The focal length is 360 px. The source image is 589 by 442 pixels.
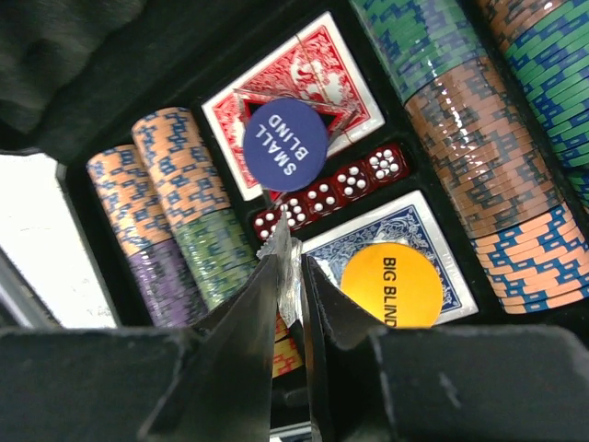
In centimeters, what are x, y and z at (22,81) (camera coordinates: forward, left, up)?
(18.7, 14.2, 7.4)

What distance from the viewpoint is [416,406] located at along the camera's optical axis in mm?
31

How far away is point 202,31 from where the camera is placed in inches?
7.24

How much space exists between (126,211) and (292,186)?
11.2 cm

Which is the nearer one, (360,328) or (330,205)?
(360,328)

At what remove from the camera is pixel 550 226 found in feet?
0.46

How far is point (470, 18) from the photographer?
15.2 centimetres

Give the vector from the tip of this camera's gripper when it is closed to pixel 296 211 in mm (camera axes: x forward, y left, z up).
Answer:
(52, -4, 24)

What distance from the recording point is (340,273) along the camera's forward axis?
194 mm

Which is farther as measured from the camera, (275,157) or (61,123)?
(61,123)

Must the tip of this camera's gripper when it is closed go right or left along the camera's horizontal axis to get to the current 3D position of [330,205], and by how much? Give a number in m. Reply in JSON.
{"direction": "right", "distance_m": 0.022}

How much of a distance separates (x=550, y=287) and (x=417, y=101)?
0.303 feet

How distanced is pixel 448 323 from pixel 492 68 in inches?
4.59

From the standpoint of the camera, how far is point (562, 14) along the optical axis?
0.428 feet

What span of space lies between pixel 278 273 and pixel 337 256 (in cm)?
5.7

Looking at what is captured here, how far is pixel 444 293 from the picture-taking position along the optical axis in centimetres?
17.3

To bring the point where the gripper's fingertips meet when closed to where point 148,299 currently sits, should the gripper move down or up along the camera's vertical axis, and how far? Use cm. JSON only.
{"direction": "down", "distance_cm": 3.1}

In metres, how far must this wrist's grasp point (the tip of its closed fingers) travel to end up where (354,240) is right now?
0.05

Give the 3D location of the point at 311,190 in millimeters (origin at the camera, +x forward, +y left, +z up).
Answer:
(197, -10, 18)

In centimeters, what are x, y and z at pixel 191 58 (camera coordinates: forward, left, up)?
(19.4, 5.5, 8.9)

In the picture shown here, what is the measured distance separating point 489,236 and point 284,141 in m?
0.10

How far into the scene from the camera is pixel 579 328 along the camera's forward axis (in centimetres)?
14.2

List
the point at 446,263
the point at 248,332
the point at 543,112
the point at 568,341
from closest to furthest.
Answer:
1. the point at 568,341
2. the point at 248,332
3. the point at 543,112
4. the point at 446,263

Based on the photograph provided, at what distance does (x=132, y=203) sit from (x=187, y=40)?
10.2 cm

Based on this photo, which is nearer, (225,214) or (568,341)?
(568,341)

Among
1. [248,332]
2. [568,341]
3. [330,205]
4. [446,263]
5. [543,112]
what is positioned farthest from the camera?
[330,205]

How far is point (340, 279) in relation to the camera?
0.636 feet
